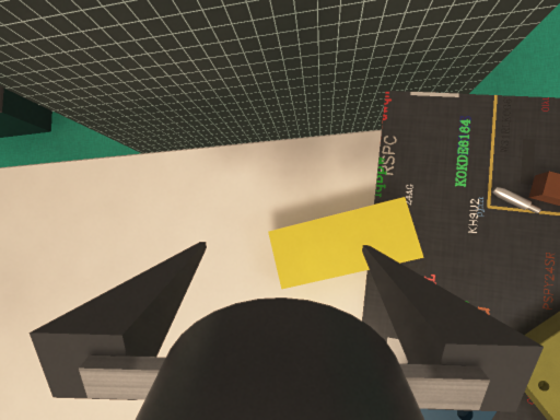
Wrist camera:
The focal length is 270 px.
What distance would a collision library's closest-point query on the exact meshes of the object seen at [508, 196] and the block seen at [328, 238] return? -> approx. 0.08 m
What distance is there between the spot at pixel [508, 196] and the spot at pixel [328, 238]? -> approx. 0.17 m
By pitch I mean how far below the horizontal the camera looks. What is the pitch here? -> approx. 79°
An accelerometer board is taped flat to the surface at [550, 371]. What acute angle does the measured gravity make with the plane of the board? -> approx. 90°
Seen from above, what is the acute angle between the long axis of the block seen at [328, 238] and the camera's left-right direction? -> approx. 14°
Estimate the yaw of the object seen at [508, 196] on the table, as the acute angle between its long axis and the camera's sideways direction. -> approx. 31°
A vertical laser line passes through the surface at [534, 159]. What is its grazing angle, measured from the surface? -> approx. 90°
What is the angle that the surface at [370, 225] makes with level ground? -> approx. 0°
